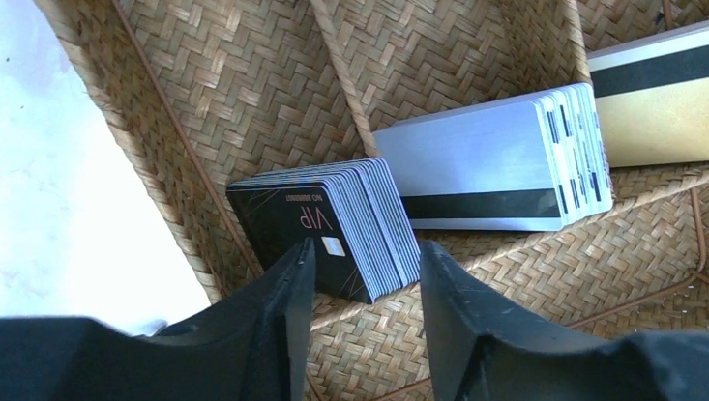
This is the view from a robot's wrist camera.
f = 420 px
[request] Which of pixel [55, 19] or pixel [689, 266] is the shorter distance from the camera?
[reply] pixel [55, 19]
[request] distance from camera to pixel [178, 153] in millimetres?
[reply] 201 mm
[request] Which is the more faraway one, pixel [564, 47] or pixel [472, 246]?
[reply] pixel [472, 246]
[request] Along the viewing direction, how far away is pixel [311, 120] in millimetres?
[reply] 211 mm
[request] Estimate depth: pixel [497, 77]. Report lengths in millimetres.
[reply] 211 mm
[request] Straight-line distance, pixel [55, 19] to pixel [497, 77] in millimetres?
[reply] 186 mm
